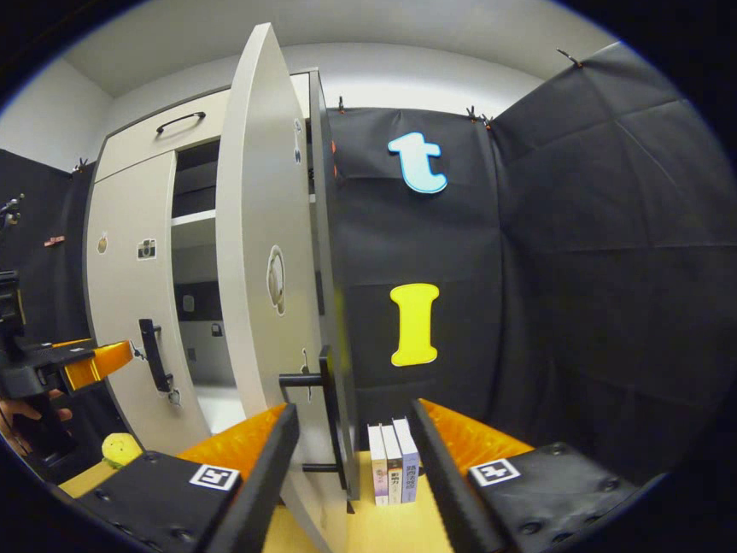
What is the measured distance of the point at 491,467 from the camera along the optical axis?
62 millimetres

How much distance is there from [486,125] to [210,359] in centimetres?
132.7

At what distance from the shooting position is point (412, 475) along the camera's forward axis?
0.386 m

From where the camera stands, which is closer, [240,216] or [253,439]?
[253,439]

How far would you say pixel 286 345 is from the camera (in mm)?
194

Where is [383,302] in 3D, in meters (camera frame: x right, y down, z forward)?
(0.046, 0.088, 0.797)

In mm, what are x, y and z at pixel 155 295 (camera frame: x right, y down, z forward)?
(-314, 30, 315)

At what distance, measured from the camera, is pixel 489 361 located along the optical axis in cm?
83.8

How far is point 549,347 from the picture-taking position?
0.640m

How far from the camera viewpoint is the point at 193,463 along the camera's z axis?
58 mm

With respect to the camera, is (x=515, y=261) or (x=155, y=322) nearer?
(x=155, y=322)

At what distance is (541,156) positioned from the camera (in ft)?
2.091

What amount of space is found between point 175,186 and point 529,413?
1253mm

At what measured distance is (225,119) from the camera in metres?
0.127

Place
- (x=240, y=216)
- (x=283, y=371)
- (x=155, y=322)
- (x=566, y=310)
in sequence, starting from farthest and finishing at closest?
(x=566, y=310) > (x=155, y=322) > (x=283, y=371) > (x=240, y=216)

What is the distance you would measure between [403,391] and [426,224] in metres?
0.605

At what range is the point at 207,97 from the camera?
0.348 metres

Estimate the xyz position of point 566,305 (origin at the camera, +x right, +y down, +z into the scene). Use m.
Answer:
(0.532, 0.083, 0.589)

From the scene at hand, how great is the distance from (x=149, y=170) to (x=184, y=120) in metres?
0.128

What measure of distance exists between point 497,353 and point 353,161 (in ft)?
2.814

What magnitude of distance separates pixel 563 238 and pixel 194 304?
101.1 centimetres

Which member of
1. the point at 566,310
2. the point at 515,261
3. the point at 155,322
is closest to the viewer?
the point at 155,322

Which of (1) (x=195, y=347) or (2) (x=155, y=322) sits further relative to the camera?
(1) (x=195, y=347)
